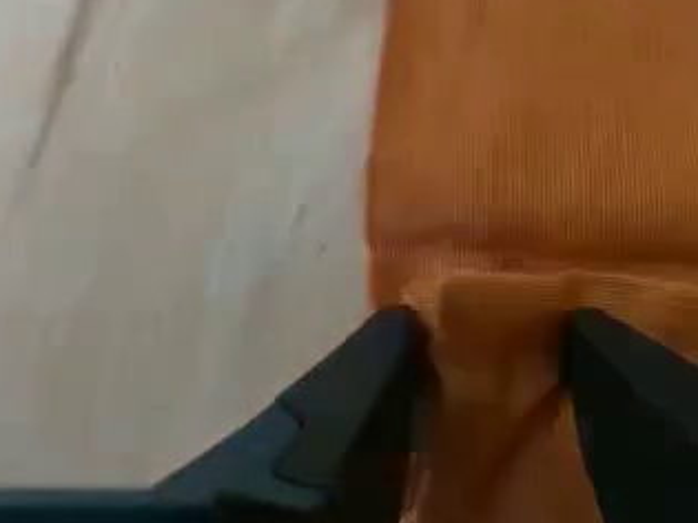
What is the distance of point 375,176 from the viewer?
114 mm

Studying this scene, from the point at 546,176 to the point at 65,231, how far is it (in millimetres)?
77

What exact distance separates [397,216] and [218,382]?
3.8 cm

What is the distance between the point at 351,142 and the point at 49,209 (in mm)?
49

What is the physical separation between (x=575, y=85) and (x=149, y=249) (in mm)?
73

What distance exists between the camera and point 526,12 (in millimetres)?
114

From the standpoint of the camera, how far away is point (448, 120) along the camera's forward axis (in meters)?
0.113

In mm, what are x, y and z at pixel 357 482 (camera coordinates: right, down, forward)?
(1, 20, 66)

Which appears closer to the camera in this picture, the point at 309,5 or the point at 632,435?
the point at 632,435

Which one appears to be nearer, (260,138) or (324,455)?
(324,455)

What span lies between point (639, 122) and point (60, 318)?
97mm

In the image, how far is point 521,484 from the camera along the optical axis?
107 mm

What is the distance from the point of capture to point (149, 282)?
117 millimetres

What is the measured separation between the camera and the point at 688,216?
108 millimetres

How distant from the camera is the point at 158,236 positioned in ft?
0.385

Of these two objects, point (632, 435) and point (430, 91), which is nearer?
point (632, 435)

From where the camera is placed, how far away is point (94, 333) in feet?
0.385

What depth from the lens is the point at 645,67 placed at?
11.1 cm

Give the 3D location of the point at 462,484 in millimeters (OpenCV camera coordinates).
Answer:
(17, 33, 106)

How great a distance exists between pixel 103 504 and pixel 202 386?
80mm

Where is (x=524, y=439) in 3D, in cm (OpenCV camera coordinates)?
(2.6, 2.6, 10.6)
